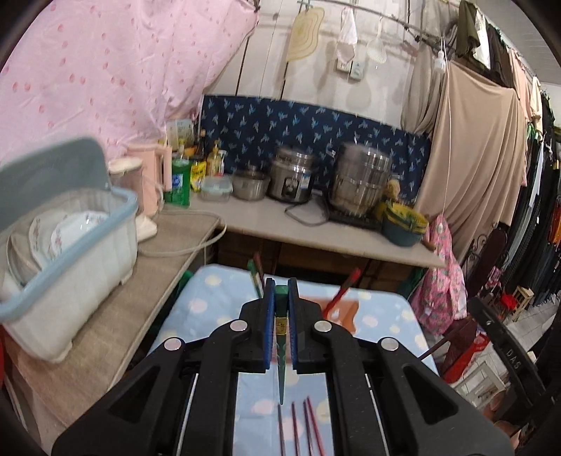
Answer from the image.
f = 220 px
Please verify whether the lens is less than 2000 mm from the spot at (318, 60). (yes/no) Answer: Yes
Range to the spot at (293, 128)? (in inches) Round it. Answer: About 45 in
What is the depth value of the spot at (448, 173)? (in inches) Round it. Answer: About 38 in
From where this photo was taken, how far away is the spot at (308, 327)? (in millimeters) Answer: About 81 mm
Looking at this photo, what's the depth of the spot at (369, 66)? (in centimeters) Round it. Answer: About 101 cm
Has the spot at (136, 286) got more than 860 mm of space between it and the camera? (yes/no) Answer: No
